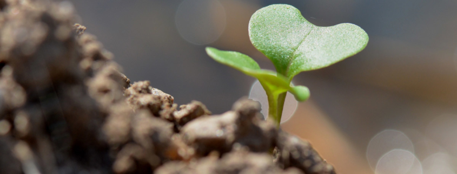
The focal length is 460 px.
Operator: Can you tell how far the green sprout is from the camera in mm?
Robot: ~63 mm.
